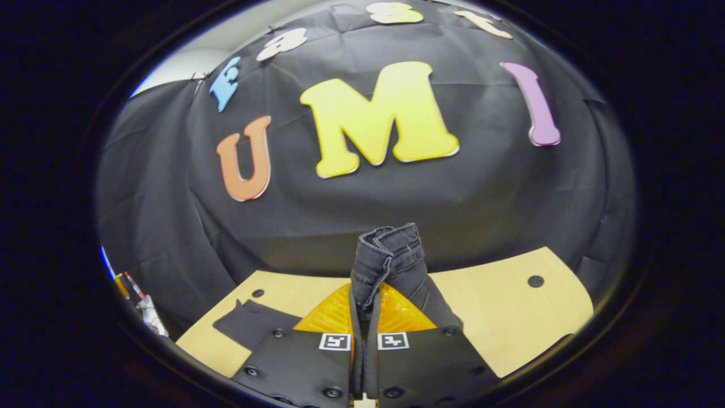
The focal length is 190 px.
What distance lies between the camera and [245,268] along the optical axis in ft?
2.33

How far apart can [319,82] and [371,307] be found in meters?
0.56

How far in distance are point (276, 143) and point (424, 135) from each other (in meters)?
0.41

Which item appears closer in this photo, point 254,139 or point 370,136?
point 370,136

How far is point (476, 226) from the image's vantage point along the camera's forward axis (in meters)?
0.42

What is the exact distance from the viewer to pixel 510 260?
1.335ft

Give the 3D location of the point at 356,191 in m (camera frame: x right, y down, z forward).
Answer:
(-0.018, -0.051, 0.458)

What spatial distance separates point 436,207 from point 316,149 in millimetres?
351

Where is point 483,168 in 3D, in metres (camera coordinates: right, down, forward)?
(0.291, -0.112, 0.360)

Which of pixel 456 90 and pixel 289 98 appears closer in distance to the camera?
pixel 456 90

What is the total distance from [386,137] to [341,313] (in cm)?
40.6

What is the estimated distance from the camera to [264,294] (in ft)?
1.72

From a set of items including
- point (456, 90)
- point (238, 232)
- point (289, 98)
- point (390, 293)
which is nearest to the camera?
point (390, 293)

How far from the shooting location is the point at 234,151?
49.3cm

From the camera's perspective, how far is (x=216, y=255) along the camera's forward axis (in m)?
0.69

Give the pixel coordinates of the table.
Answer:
(510, 323)

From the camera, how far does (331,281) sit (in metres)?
0.57

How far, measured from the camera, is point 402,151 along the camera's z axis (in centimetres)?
39.8

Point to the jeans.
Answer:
(388, 255)
